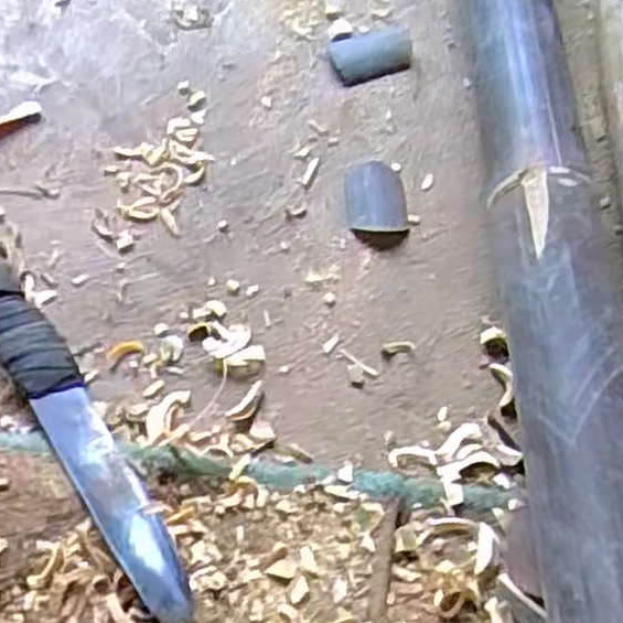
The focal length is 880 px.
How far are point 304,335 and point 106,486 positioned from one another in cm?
15.7

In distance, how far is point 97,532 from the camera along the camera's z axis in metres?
0.487

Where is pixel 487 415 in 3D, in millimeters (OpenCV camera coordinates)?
(109, 64, 546)

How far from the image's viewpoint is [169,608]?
1.562 ft

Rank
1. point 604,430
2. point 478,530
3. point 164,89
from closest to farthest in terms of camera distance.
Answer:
1. point 604,430
2. point 478,530
3. point 164,89

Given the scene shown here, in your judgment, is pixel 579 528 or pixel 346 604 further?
pixel 346 604

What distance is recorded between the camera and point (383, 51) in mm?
693

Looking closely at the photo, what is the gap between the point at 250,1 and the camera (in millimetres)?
710

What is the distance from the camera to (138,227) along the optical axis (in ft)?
1.978

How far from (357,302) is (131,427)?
16.7 centimetres

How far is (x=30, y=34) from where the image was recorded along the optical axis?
67.8cm

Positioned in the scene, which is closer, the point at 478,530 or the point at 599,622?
the point at 599,622

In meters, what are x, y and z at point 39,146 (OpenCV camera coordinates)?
(-0.194, -0.118, 0.623)

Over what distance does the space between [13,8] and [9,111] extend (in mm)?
108

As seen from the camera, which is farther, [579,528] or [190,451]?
[190,451]

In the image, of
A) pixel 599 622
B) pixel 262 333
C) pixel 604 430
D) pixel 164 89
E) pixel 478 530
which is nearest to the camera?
pixel 599 622

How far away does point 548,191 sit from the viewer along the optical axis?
53.7 cm

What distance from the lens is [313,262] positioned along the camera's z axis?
59.5cm

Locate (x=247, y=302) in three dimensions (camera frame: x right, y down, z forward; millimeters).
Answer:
(-42, -6, 580)

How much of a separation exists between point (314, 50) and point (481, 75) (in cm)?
14.0

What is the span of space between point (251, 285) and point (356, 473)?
14.6cm

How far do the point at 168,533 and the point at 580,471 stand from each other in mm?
226

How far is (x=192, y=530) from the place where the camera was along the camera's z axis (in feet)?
1.633
